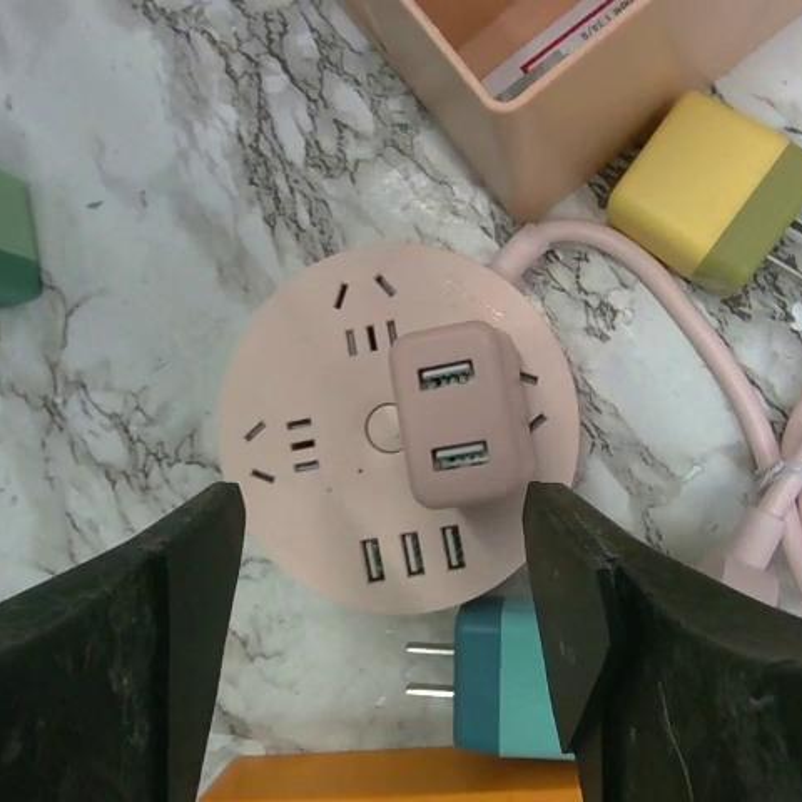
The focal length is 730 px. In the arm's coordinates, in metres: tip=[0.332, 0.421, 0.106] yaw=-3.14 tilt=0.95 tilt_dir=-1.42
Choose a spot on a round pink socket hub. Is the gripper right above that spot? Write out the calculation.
Round pink socket hub: pixel (390, 555)
Spot straight below the gripper: (399, 491)
Gap right in the picture ≈ -0.013 m
Gap up in the picture ≈ -0.021 m
Picture right, in the arm's axes = (cos(yaw), sin(yaw)) = (cos(-3.14), sin(-3.14)) = (-1.000, -0.002)
Picture up, in the arm's axes = (-sin(yaw), cos(yaw)) = (0.002, -1.000)
Move = gap right * picture right + gap up * picture up = -0.013 * (-1.000, -0.002) + (-0.021) * (0.002, -1.000) = (0.013, 0.021) m
Goal = tip + move = (0.332, 0.421) + (0.013, 0.021) = (0.345, 0.442) m
Distance to move = sqrt(0.013^2 + 0.021^2) = 0.025 m
Lined up (within 0.02 m)? 0.025 >= 0.02, so no
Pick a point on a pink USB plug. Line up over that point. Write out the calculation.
Pink USB plug: pixel (455, 363)
Spot straight below the gripper: (399, 491)
Gap right in the picture ≈ 0.013 m
Gap up in the picture ≈ 0.029 m
Picture right, in the arm's axes = (cos(yaw), sin(yaw)) = (cos(-3.14), sin(-3.14)) = (-1.000, -0.002)
Picture up, in the arm's axes = (-sin(yaw), cos(yaw)) = (0.002, -1.000)
Move = gap right * picture right + gap up * picture up = 0.013 * (-1.000, -0.002) + 0.029 * (0.002, -1.000) = (-0.013, -0.029) m
Goal = tip + move = (0.332, 0.421) + (-0.013, -0.029) = (0.319, 0.392) m
Distance to move = sqrt((-0.013)^2 + (-0.029)^2) = 0.032 m
Lined up before moving (within 0.02 m)? 0.032 >= 0.02, so no
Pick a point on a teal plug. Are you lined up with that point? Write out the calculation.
Teal plug: pixel (503, 717)
Spot straight below the gripper: (399, 491)
Gap right in the picture ≈ 0.019 m
Gap up in the picture ≈ -0.066 m
Picture right, in the arm's axes = (cos(yaw), sin(yaw)) = (cos(-3.14), sin(-3.14)) = (-1.000, -0.002)
Picture up, in the arm's axes = (-sin(yaw), cos(yaw)) = (0.002, -1.000)
Move = gap right * picture right + gap up * picture up = 0.019 * (-1.000, -0.002) + (-0.066) * (0.002, -1.000) = (-0.019, 0.066) m
Goal = tip + move = (0.332, 0.421) + (-0.019, 0.066) = (0.313, 0.487) m
Distance to move = sqrt((-0.019)^2 + 0.066^2) = 0.069 m
Lined up (within 0.02 m)? 0.069 >= 0.02, so no
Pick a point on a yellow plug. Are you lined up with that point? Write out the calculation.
Yellow plug: pixel (720, 182)
Spot straight below the gripper: (399, 491)
Gap right in the picture ≈ 0.080 m
Gap up in the picture ≈ 0.082 m
Picture right, in the arm's axes = (cos(yaw), sin(yaw)) = (cos(-3.14), sin(-3.14)) = (-1.000, -0.002)
Picture up, in the arm's axes = (-sin(yaw), cos(yaw)) = (0.002, -1.000)
Move = gap right * picture right + gap up * picture up = 0.080 * (-1.000, -0.002) + 0.082 * (0.002, -1.000) = (-0.080, -0.082) m
Goal = tip + move = (0.332, 0.421) + (-0.080, -0.082) = (0.252, 0.339) m
Distance to move = sqrt((-0.080)^2 + (-0.082)^2) = 0.115 m
Lined up (within 0.02 m)? 0.115 >= 0.02, so no
